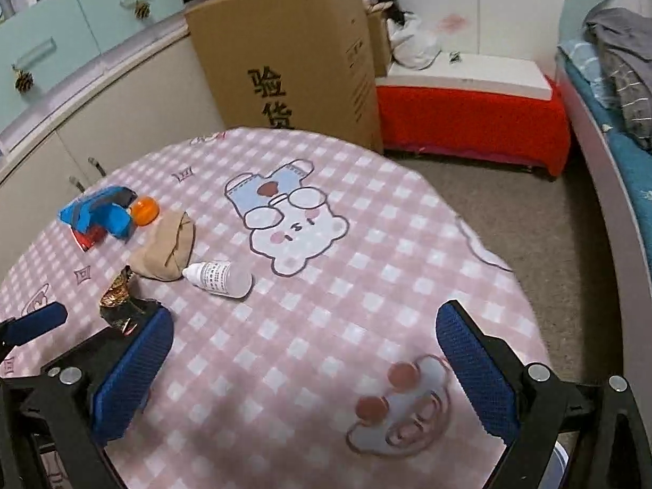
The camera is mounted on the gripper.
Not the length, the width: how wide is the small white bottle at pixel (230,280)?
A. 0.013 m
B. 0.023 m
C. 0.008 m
B
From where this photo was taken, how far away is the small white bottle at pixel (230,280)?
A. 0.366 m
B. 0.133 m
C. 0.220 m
C
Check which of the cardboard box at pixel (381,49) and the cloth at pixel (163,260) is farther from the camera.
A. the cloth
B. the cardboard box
B
